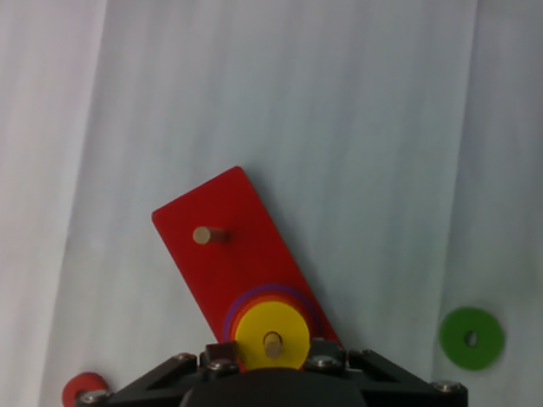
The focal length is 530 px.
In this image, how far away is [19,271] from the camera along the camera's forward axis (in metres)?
0.31

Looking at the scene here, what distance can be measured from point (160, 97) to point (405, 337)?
19.9 centimetres

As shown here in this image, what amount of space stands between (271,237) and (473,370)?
0.14 meters

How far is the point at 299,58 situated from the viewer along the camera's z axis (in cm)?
31.7

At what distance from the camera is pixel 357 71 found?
31.6cm

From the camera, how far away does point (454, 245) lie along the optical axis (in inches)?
12.07

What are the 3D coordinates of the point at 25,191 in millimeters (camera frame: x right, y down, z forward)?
(-143, -7, 314)

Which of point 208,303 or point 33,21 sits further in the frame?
point 33,21

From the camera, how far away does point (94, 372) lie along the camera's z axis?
305mm

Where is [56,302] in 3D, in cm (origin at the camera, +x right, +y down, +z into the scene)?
(-12.3, 5.6, 30.9)

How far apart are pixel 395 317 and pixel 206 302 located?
0.353 ft

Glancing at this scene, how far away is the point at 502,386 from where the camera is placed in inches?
11.81

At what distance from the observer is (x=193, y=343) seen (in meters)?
0.31

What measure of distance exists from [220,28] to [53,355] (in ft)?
0.69

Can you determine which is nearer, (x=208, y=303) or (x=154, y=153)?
(x=208, y=303)

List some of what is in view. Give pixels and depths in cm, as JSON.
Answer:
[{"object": "Hanoi block", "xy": [272, 329], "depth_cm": 26.6}, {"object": "green disc", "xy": [471, 338], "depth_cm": 30.0}]

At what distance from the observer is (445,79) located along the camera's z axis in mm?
315
